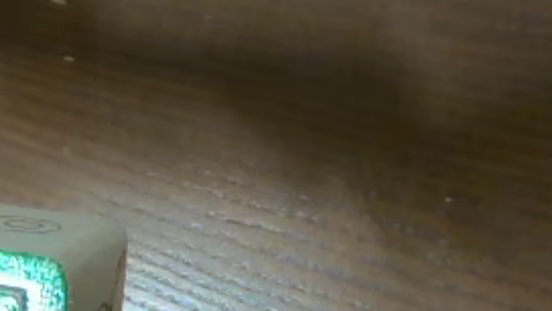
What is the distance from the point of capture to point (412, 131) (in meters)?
0.170

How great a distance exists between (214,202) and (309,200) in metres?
0.024

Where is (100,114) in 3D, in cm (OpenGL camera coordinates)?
(-4.9, 1.1, -18.0)

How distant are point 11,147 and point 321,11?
0.095 meters

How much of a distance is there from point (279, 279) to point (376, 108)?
4.9 centimetres

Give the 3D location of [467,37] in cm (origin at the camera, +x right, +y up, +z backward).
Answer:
(4.4, 2.8, -17.0)

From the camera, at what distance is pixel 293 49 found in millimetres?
175

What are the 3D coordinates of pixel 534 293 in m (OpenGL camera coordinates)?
(0.056, -0.031, -0.165)

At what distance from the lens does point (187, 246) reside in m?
0.175

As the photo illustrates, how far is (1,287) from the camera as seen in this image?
0.070 metres

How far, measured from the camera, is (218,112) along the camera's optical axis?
0.176m

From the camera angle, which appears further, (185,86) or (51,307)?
(185,86)

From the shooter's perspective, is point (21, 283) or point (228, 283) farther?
point (228, 283)

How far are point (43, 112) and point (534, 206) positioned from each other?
127 mm

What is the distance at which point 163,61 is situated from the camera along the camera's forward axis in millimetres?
179

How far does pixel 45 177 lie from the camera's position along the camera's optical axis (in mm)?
181

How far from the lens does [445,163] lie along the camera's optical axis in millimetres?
169

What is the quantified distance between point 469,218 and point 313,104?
0.045m

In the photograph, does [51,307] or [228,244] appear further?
[228,244]

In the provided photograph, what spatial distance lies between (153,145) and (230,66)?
0.098ft

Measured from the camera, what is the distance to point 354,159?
171mm
